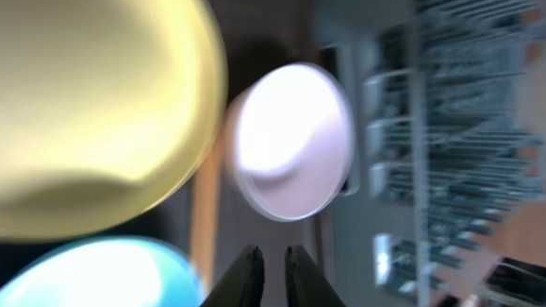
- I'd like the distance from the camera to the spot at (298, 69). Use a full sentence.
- From where the picture was taken, the spot at (298, 69) is about 236 mm away.
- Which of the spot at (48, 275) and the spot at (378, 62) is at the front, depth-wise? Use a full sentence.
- Between the spot at (48, 275) and the spot at (378, 62), the one more in the foreground is the spot at (48, 275).
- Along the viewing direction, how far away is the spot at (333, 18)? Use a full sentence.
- In this image, the depth of the spot at (333, 18) is roughly 288 mm.
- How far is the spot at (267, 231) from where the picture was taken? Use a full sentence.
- In this image, the depth of the spot at (267, 231) is roughly 284 mm.
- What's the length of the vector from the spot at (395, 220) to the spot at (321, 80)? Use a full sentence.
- The real-world distance between the spot at (395, 220) and the spot at (321, 80) is approximately 146 mm.
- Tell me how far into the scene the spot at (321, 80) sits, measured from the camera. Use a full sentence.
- The z-distance from the camera to the spot at (321, 80) is 252 mm.
